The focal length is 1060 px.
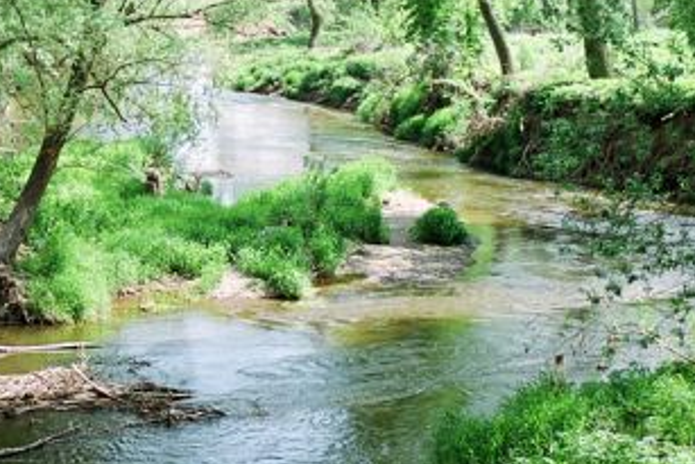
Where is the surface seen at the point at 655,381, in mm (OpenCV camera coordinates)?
(3158, 1536, 11294)

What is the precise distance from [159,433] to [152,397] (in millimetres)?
823

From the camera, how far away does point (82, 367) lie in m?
13.5

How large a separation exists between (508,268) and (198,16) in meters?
7.49

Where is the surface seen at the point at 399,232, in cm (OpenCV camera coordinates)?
(113, 0, 2352)

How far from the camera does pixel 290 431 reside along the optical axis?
39.9ft

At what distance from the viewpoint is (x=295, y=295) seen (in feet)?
60.4

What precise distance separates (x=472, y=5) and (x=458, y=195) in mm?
9204

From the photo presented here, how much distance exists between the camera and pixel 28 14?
1576 cm

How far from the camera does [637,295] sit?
1774cm

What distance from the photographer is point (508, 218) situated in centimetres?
2515

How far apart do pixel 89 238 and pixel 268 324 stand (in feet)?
15.5

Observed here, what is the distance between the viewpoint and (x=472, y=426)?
35.1 ft

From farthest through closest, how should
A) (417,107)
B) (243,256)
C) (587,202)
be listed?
(417,107) → (243,256) → (587,202)

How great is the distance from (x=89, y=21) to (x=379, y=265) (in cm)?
778

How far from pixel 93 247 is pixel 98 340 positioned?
3.34m

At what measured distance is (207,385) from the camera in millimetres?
13698

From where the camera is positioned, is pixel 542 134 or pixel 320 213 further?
pixel 542 134

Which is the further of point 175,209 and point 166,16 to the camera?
point 175,209

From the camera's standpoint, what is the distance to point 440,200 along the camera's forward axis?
27.5m

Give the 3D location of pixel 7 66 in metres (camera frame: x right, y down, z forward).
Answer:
(-5.37, -2.62, 16.45)

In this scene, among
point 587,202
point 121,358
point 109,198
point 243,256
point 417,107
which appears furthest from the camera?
point 417,107

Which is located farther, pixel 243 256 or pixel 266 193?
pixel 266 193
